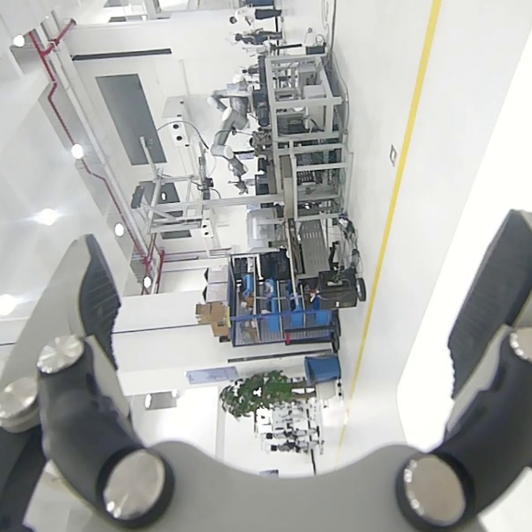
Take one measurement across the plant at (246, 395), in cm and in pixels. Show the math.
True span ≈ 111.1 cm
Opposite edges: (221, 404), (291, 381)
Apparent span = √((291 − 221)² + (404 − 381)²) = 74 px
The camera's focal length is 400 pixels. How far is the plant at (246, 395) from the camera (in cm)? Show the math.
Distance from the camera = focal length × true span ÷ apparent span = 400 × 111.1 ÷ 74 = 600.5 cm
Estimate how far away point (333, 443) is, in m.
6.351
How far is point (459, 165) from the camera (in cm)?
187.5
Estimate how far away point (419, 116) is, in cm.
231.7
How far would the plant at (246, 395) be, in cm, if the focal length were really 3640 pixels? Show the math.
Distance from the camera = focal length × true span ÷ apparent span = 3640 × 111.1 ÷ 74 = 5464.9 cm
